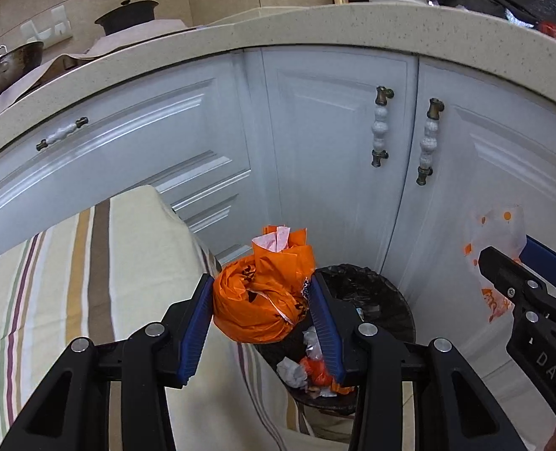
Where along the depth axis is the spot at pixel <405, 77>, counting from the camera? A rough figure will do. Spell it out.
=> twenty-six centimetres
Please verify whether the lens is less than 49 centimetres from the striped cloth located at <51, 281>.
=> yep
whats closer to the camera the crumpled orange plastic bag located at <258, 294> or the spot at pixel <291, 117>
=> the crumpled orange plastic bag located at <258, 294>
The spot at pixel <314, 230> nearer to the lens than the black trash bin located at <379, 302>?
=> nope
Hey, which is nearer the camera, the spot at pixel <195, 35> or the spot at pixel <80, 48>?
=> the spot at pixel <195, 35>
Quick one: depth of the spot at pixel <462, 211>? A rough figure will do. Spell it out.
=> twenty-nine centimetres
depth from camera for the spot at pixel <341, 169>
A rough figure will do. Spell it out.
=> forty-six centimetres
